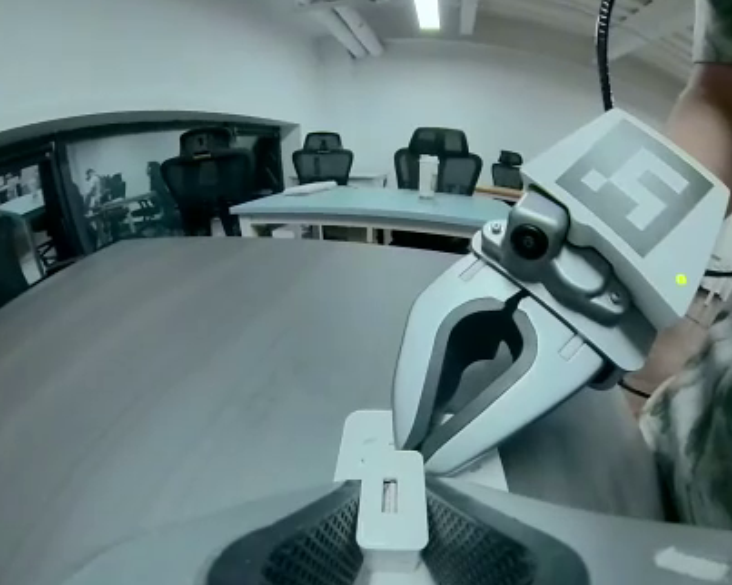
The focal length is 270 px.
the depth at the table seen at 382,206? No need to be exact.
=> 975 mm
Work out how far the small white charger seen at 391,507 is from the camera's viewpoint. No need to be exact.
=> 79 mm
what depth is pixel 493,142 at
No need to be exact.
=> 2944 mm
